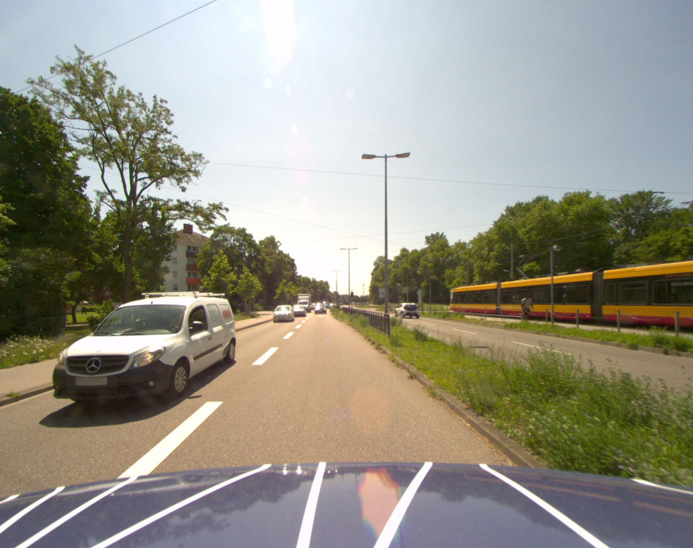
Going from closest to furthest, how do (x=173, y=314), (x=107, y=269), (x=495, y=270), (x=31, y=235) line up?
(x=173, y=314), (x=31, y=235), (x=107, y=269), (x=495, y=270)

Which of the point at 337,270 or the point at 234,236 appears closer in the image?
the point at 234,236

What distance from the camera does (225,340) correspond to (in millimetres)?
7476

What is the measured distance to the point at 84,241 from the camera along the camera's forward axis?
18731mm

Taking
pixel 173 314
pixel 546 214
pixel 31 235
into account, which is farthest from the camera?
pixel 546 214

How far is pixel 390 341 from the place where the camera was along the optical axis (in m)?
11.7

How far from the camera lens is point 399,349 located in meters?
9.59

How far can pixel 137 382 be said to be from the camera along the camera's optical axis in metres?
4.17

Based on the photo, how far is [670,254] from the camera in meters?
54.9

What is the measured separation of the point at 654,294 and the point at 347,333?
15822 mm

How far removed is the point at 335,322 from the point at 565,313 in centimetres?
1624

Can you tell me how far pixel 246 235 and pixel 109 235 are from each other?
25.1 meters

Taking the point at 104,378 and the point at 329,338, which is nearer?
the point at 104,378

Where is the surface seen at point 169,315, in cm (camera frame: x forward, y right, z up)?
(570, -341, -80)

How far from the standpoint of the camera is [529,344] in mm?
12886

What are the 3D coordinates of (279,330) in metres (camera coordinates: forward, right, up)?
(19.49, -4.40, -3.60)

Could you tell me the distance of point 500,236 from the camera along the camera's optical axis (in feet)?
258

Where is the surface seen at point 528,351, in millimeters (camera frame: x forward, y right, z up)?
(10860, 6073, -2666)

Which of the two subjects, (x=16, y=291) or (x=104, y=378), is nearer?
(x=104, y=378)

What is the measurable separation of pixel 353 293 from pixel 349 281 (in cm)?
335

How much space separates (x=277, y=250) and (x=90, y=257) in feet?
186

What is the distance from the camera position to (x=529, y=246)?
237 feet

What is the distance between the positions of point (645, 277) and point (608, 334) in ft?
25.9
